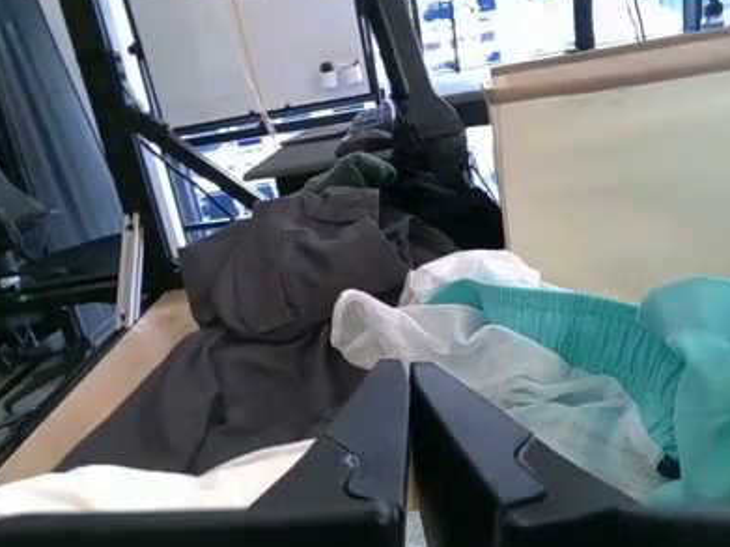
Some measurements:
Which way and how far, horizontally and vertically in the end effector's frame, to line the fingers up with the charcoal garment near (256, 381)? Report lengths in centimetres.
The sideways and vertical offset from the gripper's axis to the charcoal garment near (256, 381) is 9 cm to the left and 18 cm down.
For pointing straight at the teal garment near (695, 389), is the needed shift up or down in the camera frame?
From the wrist cam's viewpoint, getting the tool on the teal garment near (695, 389) means going down.
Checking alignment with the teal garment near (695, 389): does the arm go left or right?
To grasp the teal garment near (695, 389), the jaws have to slide right.
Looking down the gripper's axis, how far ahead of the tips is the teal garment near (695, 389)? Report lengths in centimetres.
Depth-wise, along the approach, the teal garment near (695, 389) lies in front of the fingers by 10 cm.
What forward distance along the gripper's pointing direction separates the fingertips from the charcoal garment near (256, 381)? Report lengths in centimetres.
The remaining forward travel before the fingers are even with the charcoal garment near (256, 381) is 31 cm.
